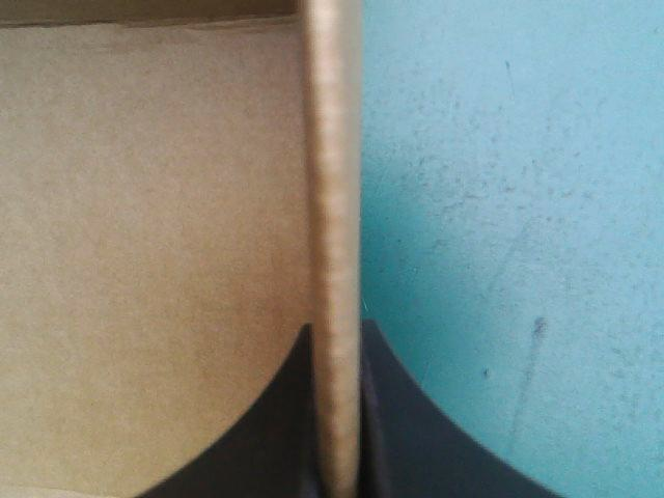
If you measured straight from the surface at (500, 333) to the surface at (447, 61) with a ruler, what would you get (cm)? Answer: Approximately 15.6 centimeters
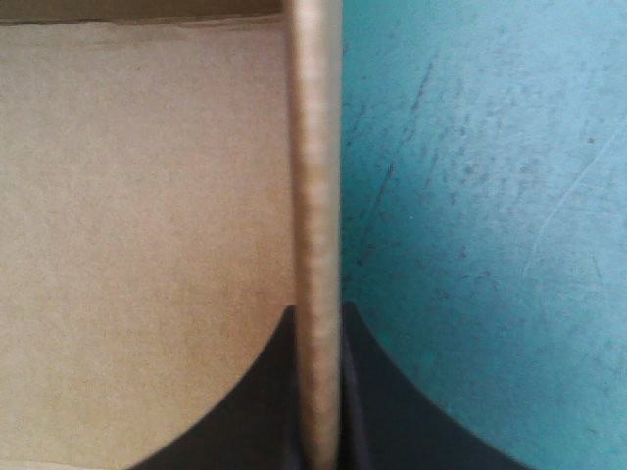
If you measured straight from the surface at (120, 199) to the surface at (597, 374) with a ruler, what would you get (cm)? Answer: Approximately 20.5 centimeters
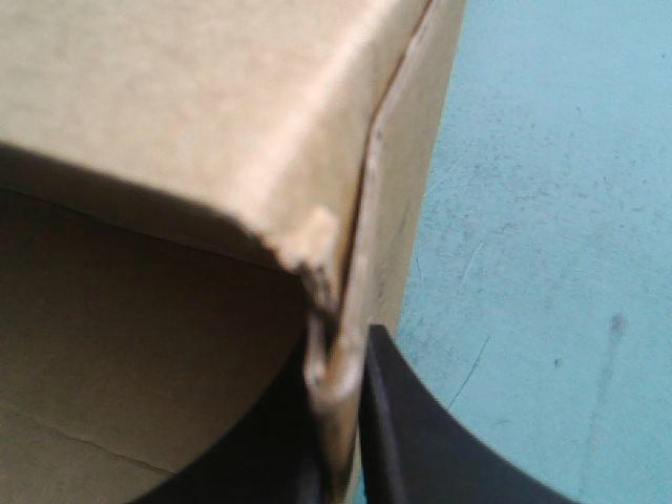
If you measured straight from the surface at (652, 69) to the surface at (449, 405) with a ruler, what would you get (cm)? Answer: Approximately 27.4 centimeters
